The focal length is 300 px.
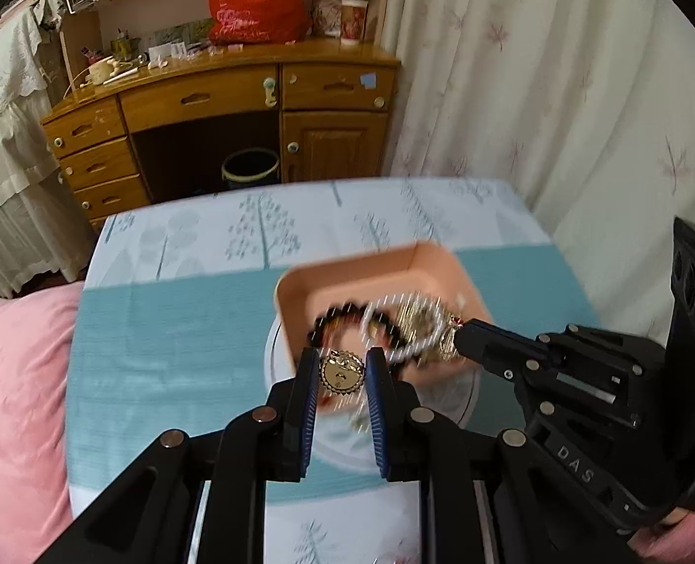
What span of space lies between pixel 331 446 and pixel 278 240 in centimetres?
22.5

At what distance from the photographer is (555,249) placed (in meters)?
0.387

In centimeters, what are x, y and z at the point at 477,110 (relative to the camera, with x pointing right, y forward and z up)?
(27.4, 51.8, 35.7)

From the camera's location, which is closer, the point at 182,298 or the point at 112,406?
the point at 112,406

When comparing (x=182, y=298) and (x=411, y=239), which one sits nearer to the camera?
(x=182, y=298)

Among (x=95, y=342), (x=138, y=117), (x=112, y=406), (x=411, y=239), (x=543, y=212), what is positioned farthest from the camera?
(x=138, y=117)

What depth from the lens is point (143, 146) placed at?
2.516 feet

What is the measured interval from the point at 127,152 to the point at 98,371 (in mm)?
843

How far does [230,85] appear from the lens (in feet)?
2.168

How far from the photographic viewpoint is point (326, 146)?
905mm

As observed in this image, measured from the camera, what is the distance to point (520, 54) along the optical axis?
0.364m

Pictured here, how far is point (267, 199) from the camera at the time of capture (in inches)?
14.68

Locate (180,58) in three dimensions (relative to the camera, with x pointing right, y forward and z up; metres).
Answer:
(-0.508, 0.638, 0.695)

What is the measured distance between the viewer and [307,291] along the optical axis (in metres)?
0.292

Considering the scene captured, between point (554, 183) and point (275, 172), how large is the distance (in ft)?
3.156

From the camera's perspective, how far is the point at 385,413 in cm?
8.3

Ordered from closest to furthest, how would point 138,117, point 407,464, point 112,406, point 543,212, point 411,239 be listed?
point 407,464
point 112,406
point 411,239
point 543,212
point 138,117

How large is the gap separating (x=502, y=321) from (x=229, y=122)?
1.232 m

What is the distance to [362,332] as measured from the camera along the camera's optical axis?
0.269 m

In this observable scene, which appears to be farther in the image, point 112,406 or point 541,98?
point 541,98

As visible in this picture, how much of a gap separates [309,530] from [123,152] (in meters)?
1.064

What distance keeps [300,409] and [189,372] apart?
0.673 ft

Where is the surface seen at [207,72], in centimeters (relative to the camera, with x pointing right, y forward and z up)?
(-37.3, 60.8, 56.8)
